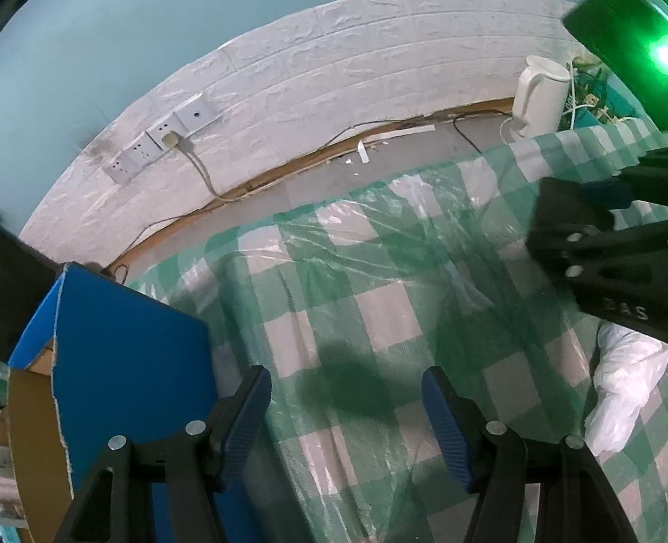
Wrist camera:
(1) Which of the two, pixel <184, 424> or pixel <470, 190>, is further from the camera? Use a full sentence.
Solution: Of pixel <184, 424> and pixel <470, 190>, the one sitting further away is pixel <470, 190>.
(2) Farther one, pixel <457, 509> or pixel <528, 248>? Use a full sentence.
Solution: Given pixel <457, 509> and pixel <528, 248>, the farther one from the lens is pixel <528, 248>.
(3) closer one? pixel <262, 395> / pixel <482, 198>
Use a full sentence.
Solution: Between pixel <262, 395> and pixel <482, 198>, the one closer to the camera is pixel <262, 395>.
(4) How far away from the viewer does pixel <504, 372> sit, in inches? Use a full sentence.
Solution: Pixel <504, 372> is at a depth of 5.4 in.
